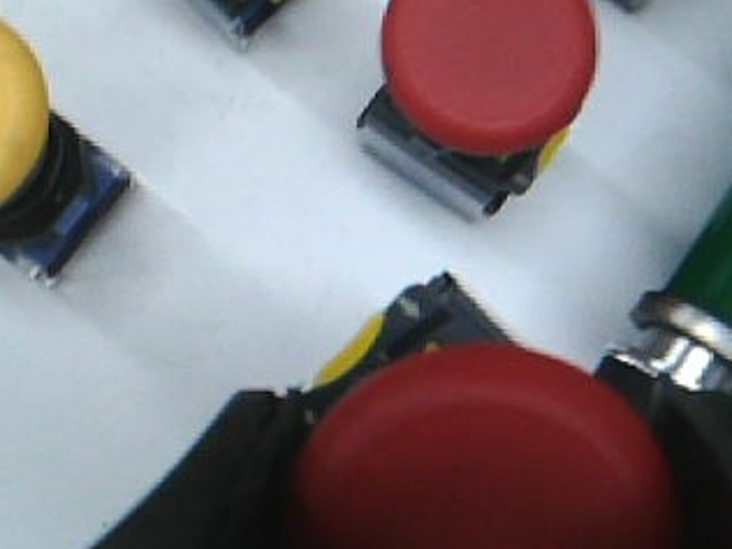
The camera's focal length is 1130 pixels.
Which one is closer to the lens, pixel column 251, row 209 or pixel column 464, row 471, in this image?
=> pixel column 464, row 471
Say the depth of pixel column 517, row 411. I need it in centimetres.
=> about 11 cm
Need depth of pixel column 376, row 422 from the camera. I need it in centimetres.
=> about 11 cm
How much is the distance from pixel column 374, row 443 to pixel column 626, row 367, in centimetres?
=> about 10 cm
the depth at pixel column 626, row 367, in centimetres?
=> about 20 cm
